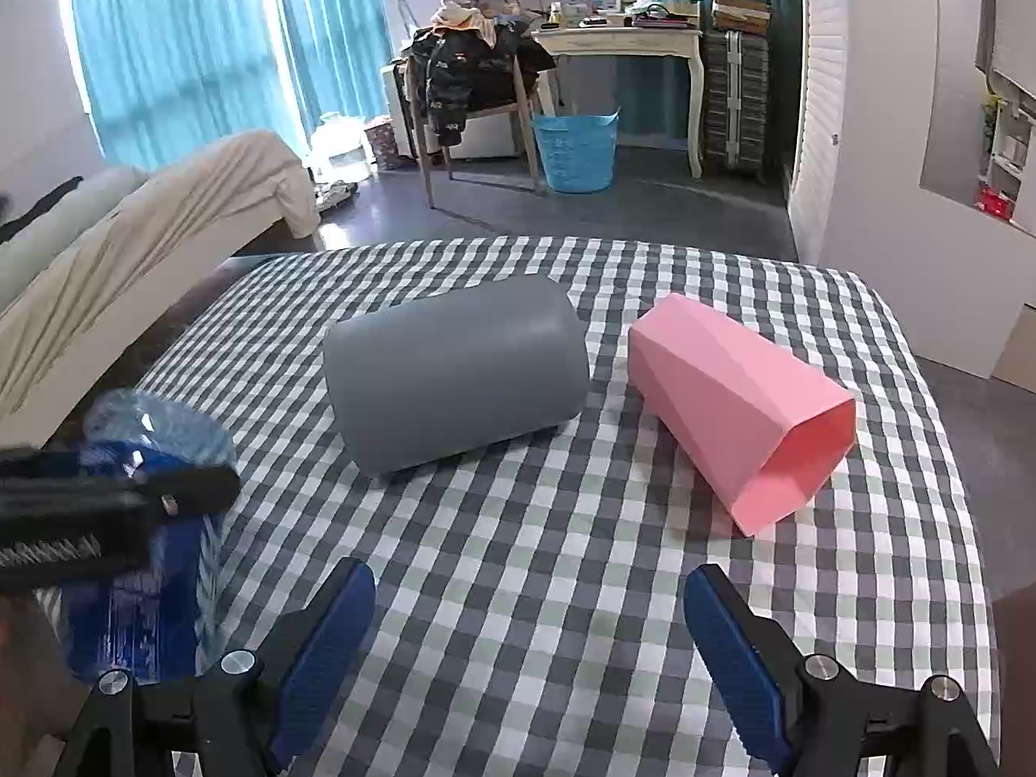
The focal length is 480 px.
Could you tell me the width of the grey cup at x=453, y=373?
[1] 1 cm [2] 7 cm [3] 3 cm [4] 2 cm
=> [2] 7 cm
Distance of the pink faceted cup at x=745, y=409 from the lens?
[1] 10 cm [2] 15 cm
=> [2] 15 cm
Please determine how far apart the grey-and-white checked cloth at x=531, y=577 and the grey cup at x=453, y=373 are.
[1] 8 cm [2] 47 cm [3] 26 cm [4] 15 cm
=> [1] 8 cm
